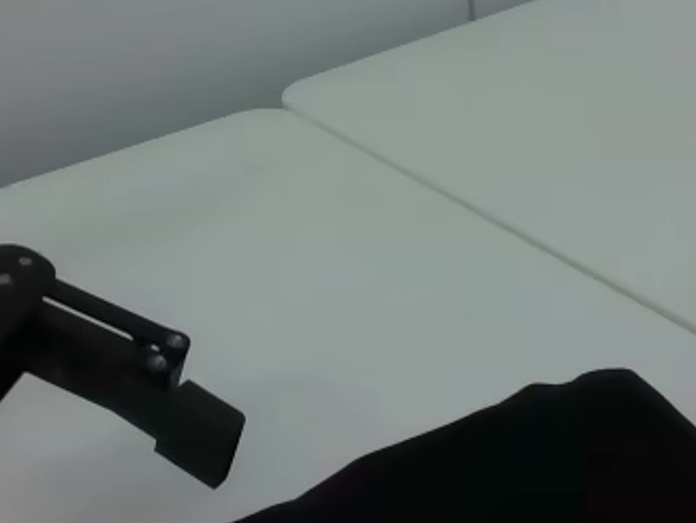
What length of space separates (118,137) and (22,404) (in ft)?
1.060

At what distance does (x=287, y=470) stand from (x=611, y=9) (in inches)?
19.80

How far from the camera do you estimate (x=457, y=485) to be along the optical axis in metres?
0.448

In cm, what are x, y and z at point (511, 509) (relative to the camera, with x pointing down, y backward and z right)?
(8.3, -43.6, 5.4)

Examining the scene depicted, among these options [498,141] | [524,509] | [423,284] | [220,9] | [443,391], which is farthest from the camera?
[220,9]

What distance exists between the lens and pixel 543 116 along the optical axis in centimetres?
73.1

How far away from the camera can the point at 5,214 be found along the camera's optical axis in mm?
708

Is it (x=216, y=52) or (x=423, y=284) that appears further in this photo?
(x=216, y=52)

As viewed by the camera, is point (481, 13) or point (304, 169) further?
point (481, 13)

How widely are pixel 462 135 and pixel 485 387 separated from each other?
245 millimetres

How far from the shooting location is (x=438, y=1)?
90.0 centimetres

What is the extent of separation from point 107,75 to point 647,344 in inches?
16.69

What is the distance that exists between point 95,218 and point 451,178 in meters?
0.192

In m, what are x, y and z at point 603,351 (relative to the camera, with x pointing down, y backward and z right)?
(0.036, -0.523, 0.102)

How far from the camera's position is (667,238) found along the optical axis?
1.952 feet

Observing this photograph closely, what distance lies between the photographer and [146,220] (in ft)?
2.233

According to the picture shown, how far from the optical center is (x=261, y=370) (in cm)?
54.2

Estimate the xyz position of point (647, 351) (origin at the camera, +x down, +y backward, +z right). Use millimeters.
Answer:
(36, -519, 119)

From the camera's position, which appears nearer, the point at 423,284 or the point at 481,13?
the point at 423,284

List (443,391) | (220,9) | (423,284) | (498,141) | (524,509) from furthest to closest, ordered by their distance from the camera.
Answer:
1. (220,9)
2. (498,141)
3. (423,284)
4. (443,391)
5. (524,509)

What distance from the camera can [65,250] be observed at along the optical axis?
0.662 meters

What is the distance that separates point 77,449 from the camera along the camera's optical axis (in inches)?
19.92

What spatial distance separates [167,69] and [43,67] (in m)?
0.080
